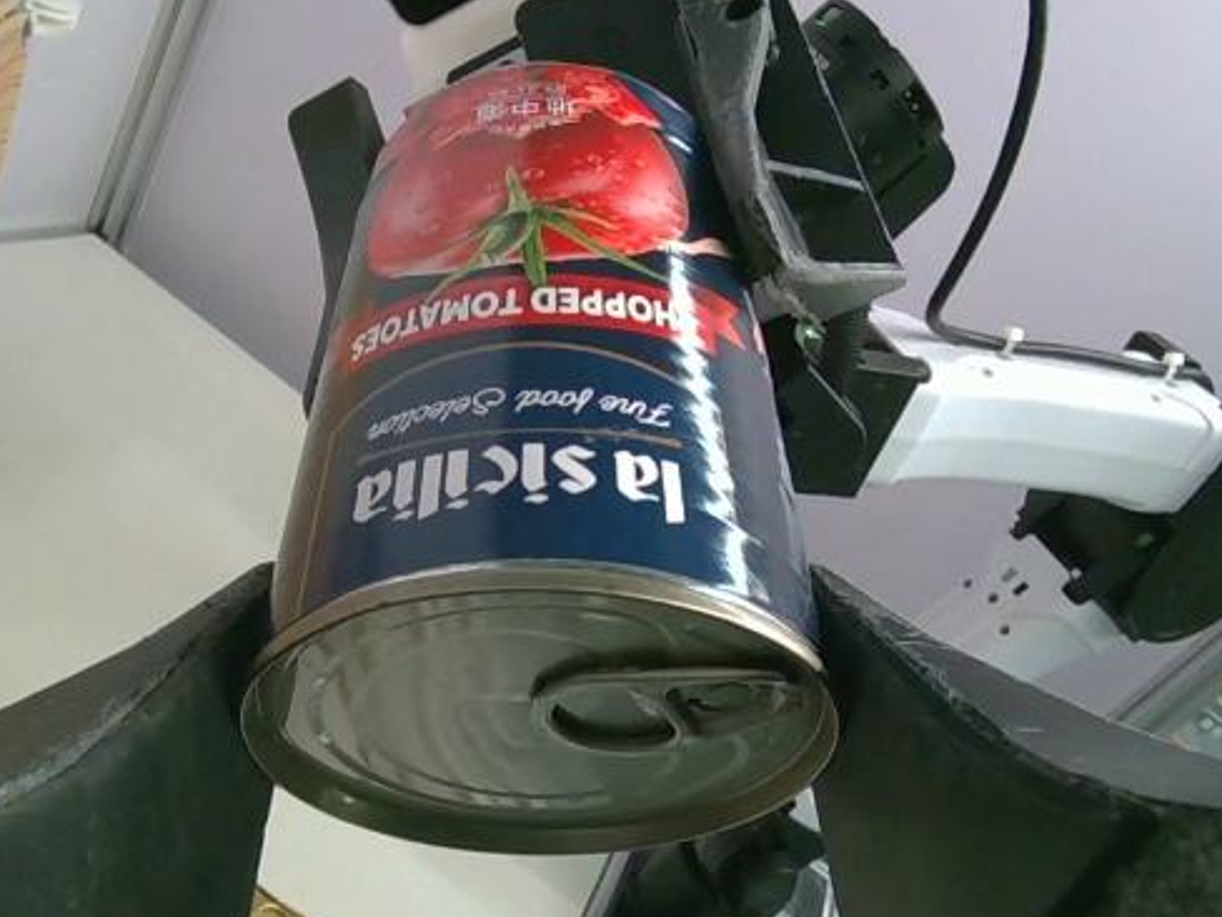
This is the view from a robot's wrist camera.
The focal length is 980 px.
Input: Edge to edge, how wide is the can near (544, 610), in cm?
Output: 6.4 cm.
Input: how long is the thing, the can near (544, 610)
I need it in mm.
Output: 123 mm.
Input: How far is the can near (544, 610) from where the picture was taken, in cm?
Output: 10.1 cm.
